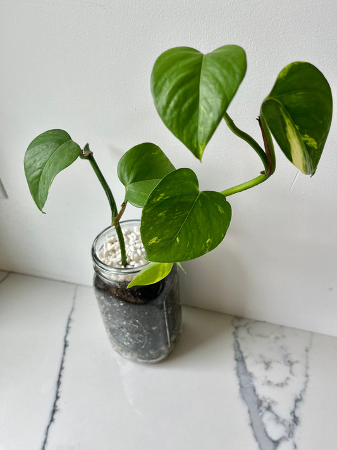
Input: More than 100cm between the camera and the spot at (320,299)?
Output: no
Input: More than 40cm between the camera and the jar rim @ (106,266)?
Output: yes
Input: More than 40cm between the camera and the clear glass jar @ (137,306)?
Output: yes
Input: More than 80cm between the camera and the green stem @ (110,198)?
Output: no
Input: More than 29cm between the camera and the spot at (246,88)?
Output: yes
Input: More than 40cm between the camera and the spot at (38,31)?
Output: yes
